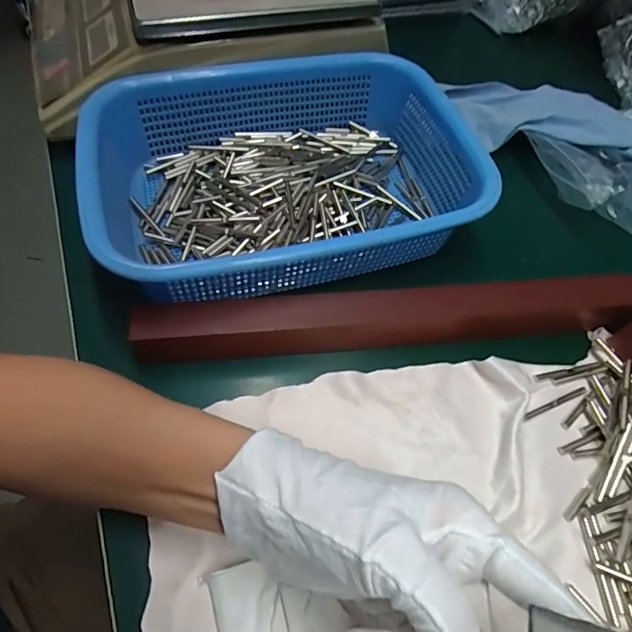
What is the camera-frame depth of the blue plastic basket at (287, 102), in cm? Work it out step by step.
Edges: (77, 210), (494, 162)
Real span across the view ~ 33.0 cm
Apparent span = sqrt((494 - 77)**2 + (210 - 162)**2) = 420 px
Focal length ~ 450 px
Depth = focal length * real span / apparent span = 450 * 33.0 / 420 = 35.4 cm
